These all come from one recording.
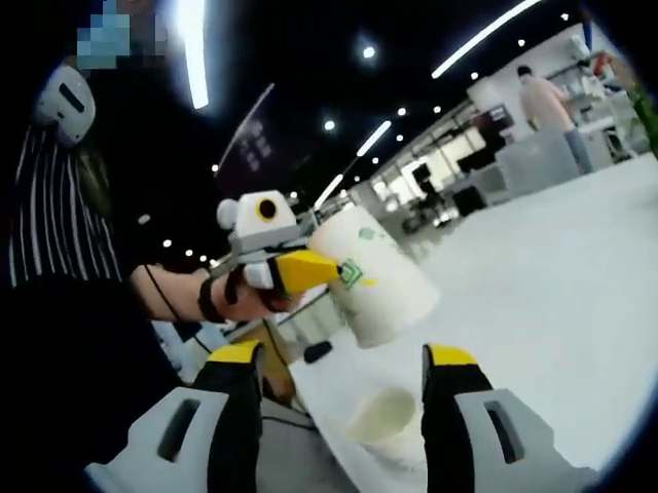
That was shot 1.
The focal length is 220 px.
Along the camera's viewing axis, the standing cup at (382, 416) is 0.17 meters out.
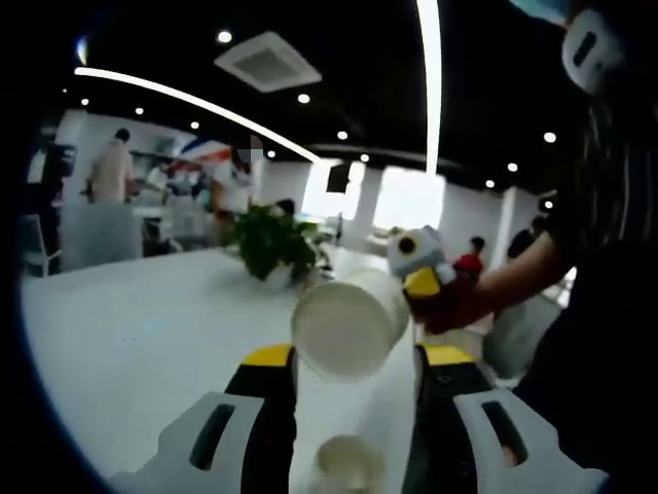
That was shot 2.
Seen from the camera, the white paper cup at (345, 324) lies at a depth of 0.10 meters.
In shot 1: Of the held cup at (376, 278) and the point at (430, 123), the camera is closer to the held cup at (376, 278).
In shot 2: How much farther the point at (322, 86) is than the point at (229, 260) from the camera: 1.53 meters.
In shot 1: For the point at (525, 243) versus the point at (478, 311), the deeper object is the point at (525, 243).
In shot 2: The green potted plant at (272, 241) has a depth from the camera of 0.67 meters.
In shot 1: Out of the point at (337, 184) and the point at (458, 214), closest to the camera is the point at (458, 214).
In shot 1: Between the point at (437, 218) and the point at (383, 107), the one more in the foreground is the point at (383, 107).
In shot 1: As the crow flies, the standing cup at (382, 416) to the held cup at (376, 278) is 0.16 meters.
